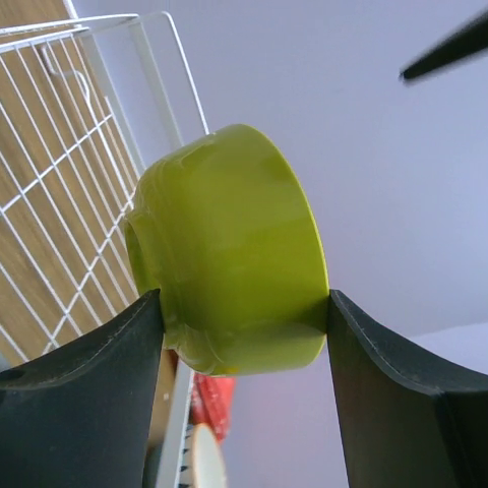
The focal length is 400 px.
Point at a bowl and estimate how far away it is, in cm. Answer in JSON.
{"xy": [228, 249], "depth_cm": 13.1}
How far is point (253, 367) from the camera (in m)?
0.146
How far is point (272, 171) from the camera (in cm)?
13.9
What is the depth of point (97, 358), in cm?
8.5
